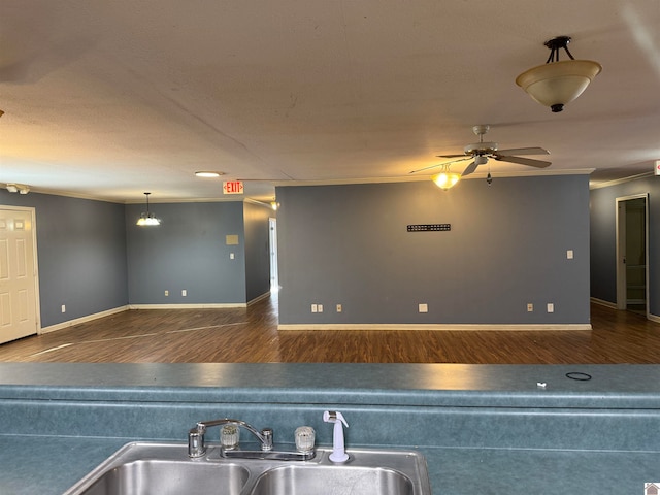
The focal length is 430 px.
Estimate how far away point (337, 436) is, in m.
1.210
